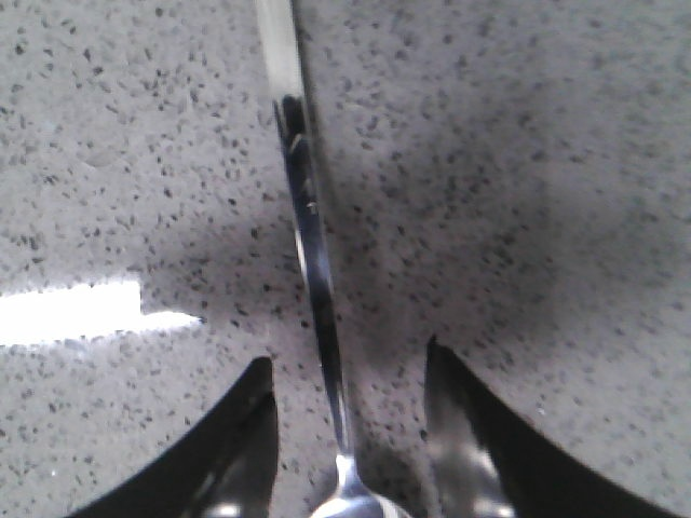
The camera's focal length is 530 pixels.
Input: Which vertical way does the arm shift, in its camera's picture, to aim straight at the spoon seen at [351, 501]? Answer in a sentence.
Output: Go down to aim at the spoon seen at [351, 501].
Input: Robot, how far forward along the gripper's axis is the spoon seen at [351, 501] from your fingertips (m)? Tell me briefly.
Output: About 0.02 metres along the axis.
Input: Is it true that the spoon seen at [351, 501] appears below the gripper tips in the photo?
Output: Yes.
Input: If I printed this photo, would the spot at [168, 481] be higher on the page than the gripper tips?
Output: No.
